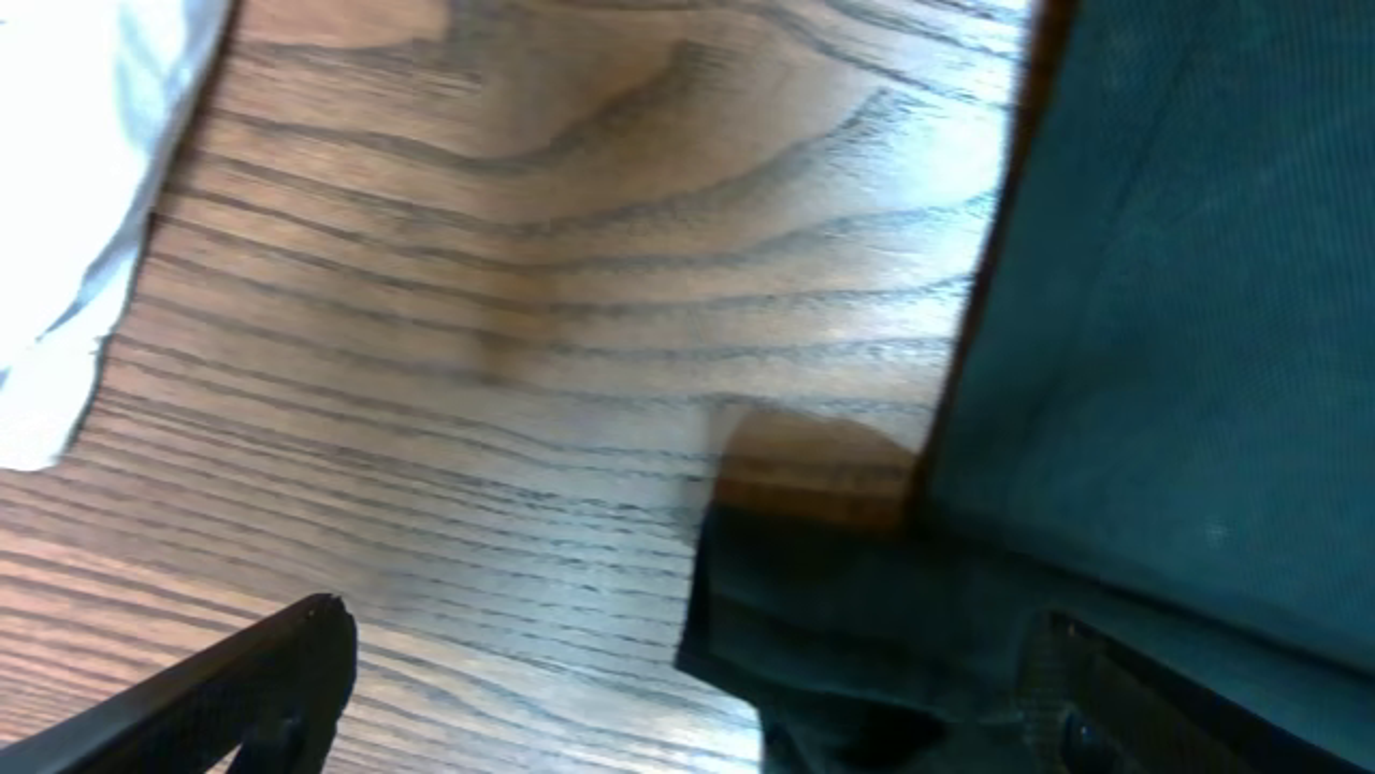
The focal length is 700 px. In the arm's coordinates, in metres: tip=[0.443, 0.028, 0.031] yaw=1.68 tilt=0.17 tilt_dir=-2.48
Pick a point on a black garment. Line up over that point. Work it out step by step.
Black garment: pixel (1148, 504)
Where the gripper would land: (703, 511)
Gap right in the image ≈ 0.079 m
Gap up in the image ≈ 0.005 m
Image right, in the arm's axes = (cos(yaw), sin(yaw)) = (cos(1.68), sin(1.68)) = (-0.109, 0.994)
Image up, in the arm's axes = (-sin(yaw), cos(yaw)) = (-0.994, -0.109)
Move = gap right × image right + gap up × image up = 0.079 × (-0.109, 0.994) + 0.005 × (-0.994, -0.109) = (-0.014, 0.078) m
Goal = tip + move = (0.443, 0.028) + (-0.014, 0.078) = (0.429, 0.106) m
Distance to move = √((-0.014)² + 0.078²) = 0.079 m
Lined up before the move (within 0.02 m)? 0.079 ≥ 0.02, so no
